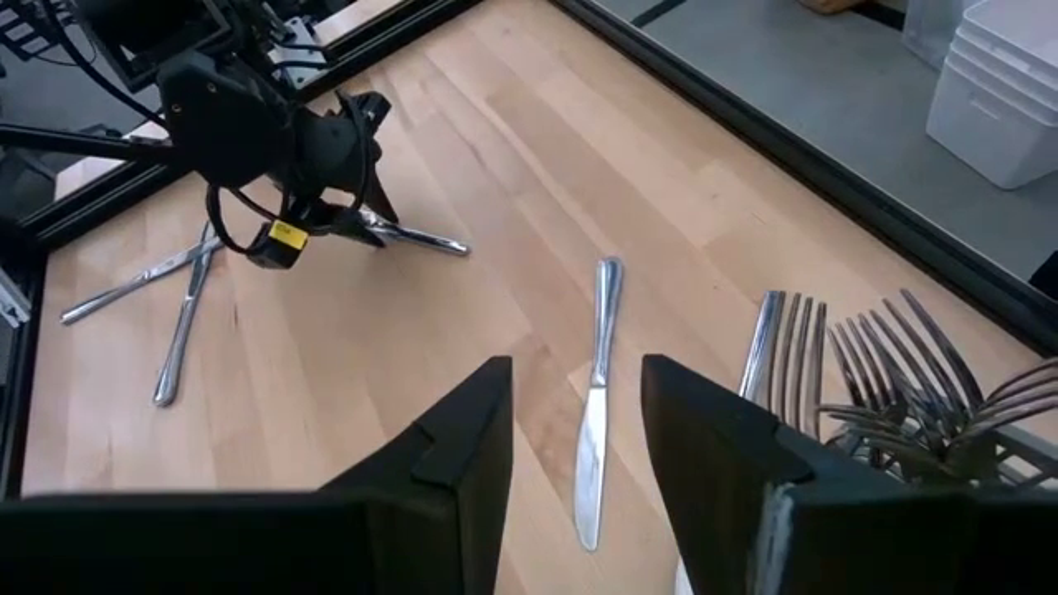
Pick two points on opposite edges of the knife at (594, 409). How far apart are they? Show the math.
Real size: about 21.0 cm
Opposite edges: (583, 545), (608, 259)
Size in the image = sqrt((608 - 583)^2 + (545 - 259)^2) = 287 px
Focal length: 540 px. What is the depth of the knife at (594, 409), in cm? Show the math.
Depth = focal length * real size / size in the image = 540 * 21.0 / 287 = 39.5 cm
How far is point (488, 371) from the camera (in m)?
0.097
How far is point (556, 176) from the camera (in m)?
0.505
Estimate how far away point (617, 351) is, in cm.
39.2
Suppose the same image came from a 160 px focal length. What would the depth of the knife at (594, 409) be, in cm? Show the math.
Depth = focal length * real size / size in the image = 160 * 21.0 / 287 = 11.7 cm
